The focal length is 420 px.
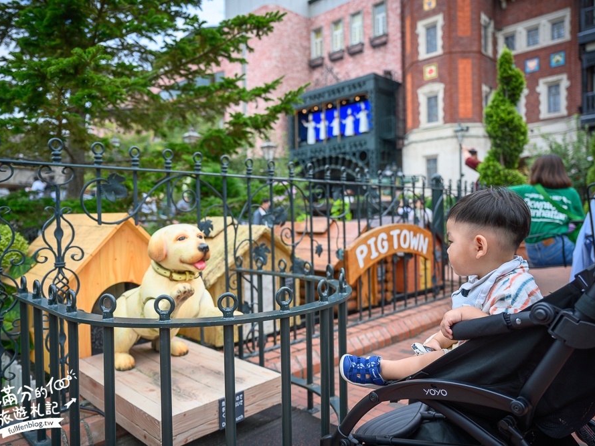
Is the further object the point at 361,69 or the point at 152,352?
the point at 361,69

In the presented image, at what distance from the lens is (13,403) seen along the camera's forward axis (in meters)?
2.35

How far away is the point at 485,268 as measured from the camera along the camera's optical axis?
153 centimetres

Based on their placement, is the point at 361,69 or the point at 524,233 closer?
the point at 524,233

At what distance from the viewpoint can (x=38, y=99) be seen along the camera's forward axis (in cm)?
385

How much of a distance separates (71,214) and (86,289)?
4.38 ft

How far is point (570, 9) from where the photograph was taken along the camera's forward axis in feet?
57.9

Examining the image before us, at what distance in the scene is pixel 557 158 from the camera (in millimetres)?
4075

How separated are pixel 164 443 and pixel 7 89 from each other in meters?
3.71

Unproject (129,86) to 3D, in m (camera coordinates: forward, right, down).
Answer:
(4.18, -1.70, -1.38)

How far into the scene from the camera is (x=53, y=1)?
3790mm

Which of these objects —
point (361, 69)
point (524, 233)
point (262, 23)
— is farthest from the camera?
point (361, 69)

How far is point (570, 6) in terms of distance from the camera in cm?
1764

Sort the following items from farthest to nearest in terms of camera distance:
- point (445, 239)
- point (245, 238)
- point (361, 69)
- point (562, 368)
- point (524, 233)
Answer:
point (361, 69) → point (445, 239) → point (245, 238) → point (524, 233) → point (562, 368)

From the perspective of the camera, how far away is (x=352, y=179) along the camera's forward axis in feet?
76.5

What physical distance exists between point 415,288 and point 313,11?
22.1 m

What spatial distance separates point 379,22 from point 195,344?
70.6 feet

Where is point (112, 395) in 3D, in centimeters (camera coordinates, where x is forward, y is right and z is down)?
(145, -65, 60)

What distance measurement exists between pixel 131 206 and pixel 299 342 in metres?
2.74

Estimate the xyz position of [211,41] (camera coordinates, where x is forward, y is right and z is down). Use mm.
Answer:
(4724, -982, -2061)

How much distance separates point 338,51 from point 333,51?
1.31ft

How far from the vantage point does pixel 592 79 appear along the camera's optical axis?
17530mm
